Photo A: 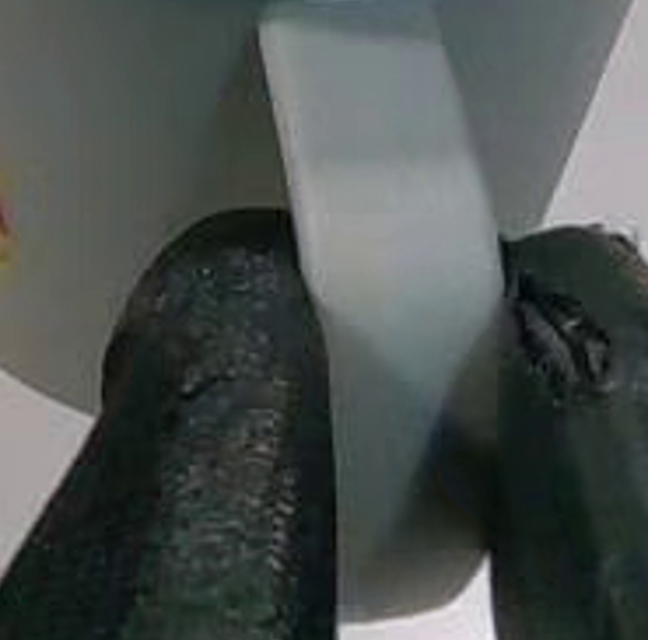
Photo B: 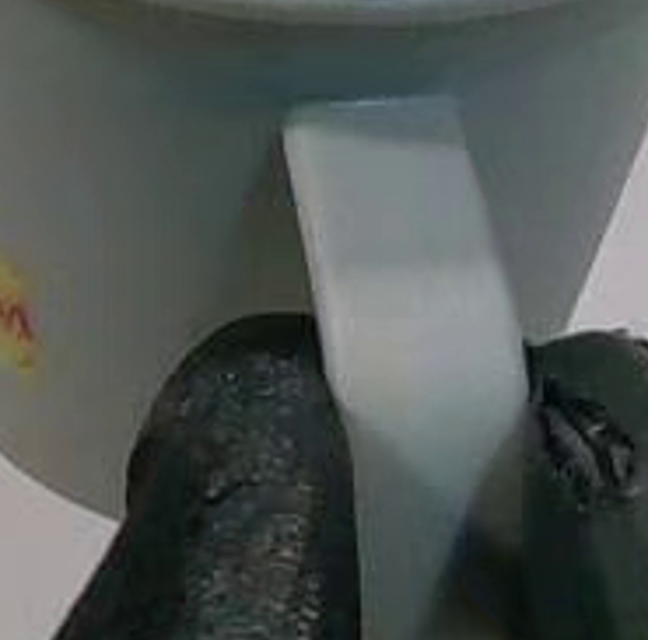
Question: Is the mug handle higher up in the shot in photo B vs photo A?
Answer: no

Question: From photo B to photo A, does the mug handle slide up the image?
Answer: yes

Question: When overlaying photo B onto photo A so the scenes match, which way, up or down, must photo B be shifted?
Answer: up

